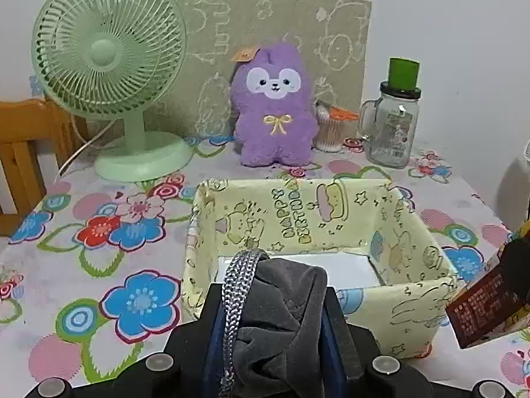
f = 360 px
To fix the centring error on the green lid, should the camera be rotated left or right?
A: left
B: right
B
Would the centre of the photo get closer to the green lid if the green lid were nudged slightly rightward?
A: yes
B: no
B
